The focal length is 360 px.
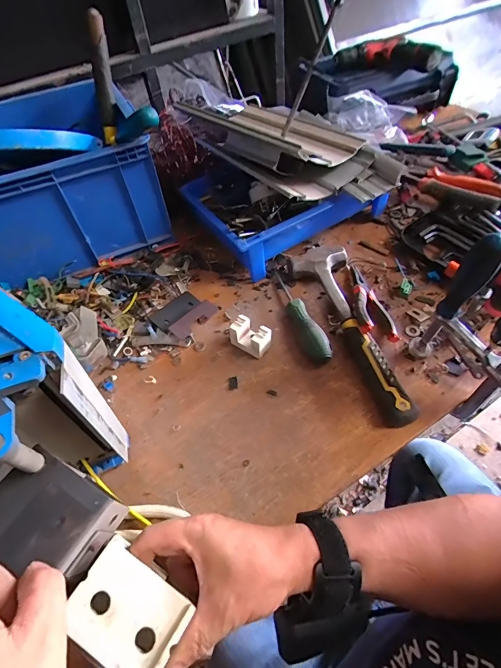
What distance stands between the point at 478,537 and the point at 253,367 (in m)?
0.299

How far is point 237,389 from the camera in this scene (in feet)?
1.556

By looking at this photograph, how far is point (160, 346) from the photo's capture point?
52.6 cm

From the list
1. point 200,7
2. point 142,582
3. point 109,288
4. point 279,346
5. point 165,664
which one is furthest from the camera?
point 200,7

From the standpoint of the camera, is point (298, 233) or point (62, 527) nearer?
point (62, 527)

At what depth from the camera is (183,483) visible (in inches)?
16.06

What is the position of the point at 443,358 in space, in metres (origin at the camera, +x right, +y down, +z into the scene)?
(0.254, 0.032, 0.476)

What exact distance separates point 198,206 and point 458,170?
46.7 centimetres

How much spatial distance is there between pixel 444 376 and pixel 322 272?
0.736 ft

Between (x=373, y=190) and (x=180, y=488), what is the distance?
1.569ft

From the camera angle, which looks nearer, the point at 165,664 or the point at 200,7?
the point at 165,664

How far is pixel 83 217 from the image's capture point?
1.846 ft

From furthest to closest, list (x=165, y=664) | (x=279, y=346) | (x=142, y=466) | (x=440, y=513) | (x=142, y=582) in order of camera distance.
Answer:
(x=279, y=346), (x=142, y=466), (x=440, y=513), (x=142, y=582), (x=165, y=664)

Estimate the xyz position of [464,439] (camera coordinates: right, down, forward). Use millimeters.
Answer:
(610, 300, 1030)

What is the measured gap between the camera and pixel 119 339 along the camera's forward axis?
1.727 ft

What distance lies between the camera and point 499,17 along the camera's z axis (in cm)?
149.7

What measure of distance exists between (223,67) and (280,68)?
0.259 m

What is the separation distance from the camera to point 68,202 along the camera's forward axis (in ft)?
1.758

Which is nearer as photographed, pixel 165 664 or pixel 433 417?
pixel 165 664

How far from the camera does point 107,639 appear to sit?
9.14 inches

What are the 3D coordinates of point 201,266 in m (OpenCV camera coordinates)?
(-0.085, -0.116, 0.624)

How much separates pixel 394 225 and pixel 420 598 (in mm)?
554

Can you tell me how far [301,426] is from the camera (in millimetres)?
438
